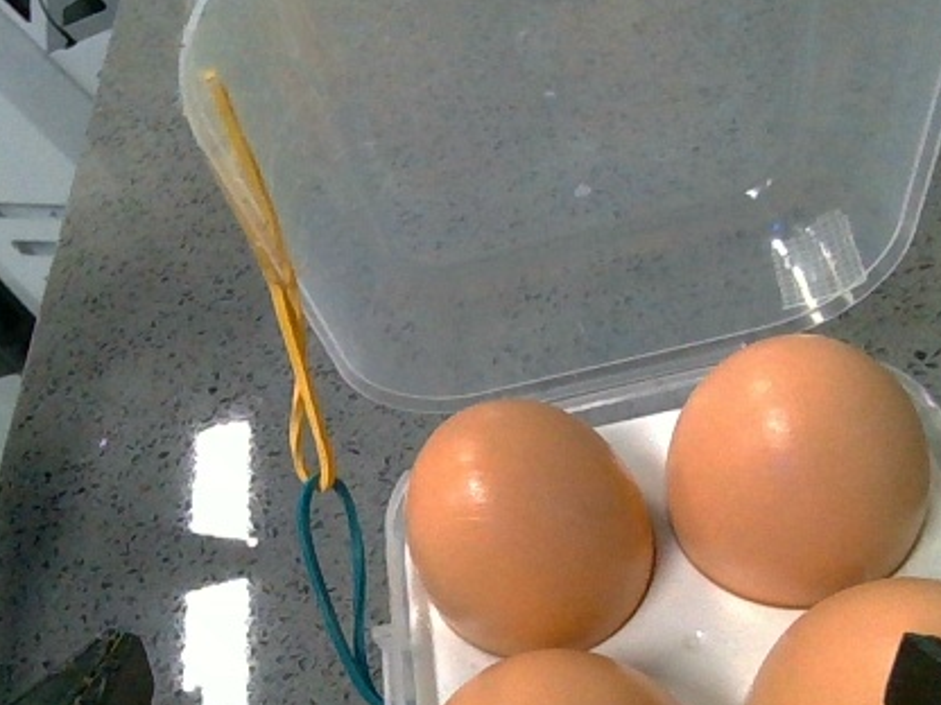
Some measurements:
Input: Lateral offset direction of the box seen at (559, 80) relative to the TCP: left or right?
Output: right
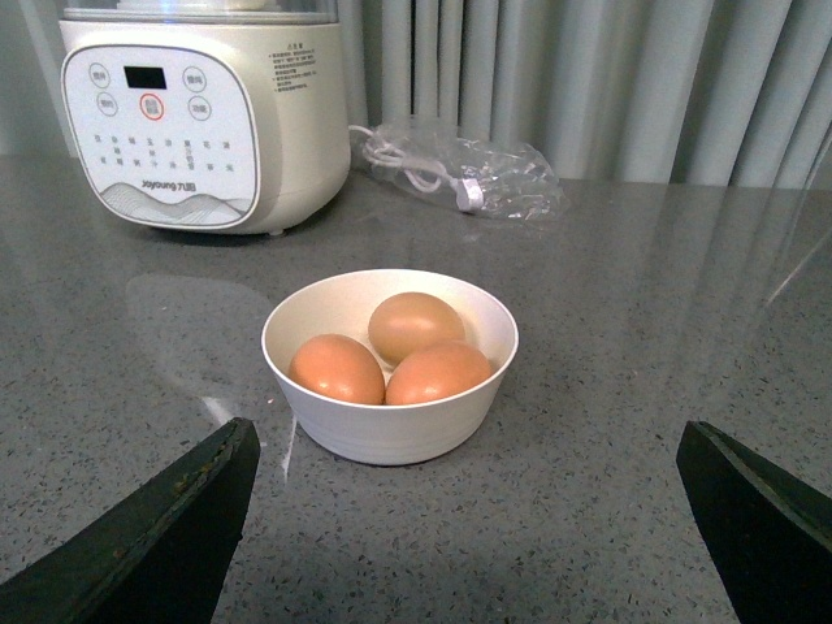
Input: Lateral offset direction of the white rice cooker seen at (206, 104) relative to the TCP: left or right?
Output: left
